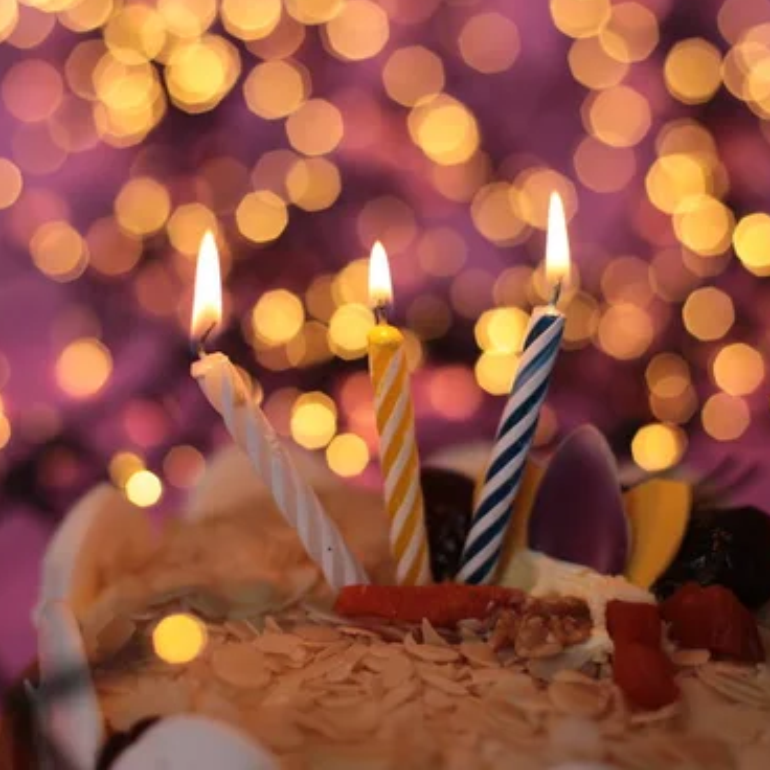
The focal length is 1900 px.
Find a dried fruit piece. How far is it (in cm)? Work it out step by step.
Position in the image: (423, 601)
Edge pixels: (333, 605), (524, 597)
Apparent size = √((524 - 333)² + (605 - 597)²) = 191 px
Actual size ≈ 3.4 cm
Distance = focal length × actual size / apparent size = 1900 × 3.4 / 191 = 33.8 cm
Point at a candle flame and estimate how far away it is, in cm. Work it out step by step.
Position in the image: (206, 289)
Edge pixels: (199, 340), (210, 231)
Apparent size = √((210 - 199)² + (340 - 231)²) = 110 px
Actual size ≈ 1.9 cm
Distance = focal length × actual size / apparent size = 1900 × 1.9 / 110 = 32.8 cm
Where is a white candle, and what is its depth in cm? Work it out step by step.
Position in the image: (262, 434)
Edge pixels: (204, 237), (337, 589)
Apparent size = √((337 - 204)² + (589 - 237)²) = 376 px
Actual size ≈ 6.7 cm
Distance = focal length × actual size / apparent size = 1900 × 6.7 / 376 = 33.9 cm
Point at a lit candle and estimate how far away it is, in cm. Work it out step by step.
Position in the image: (517, 419)
Edge pixels: (476, 582), (559, 201)
Apparent size = √((559 - 476)² + (582 - 201)²) = 390 px
Actual size ≈ 7.2 cm
Distance = focal length × actual size / apparent size = 1900 × 7.2 / 390 = 35.1 cm
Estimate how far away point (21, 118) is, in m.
0.454
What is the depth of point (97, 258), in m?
0.458
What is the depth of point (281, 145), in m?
0.461
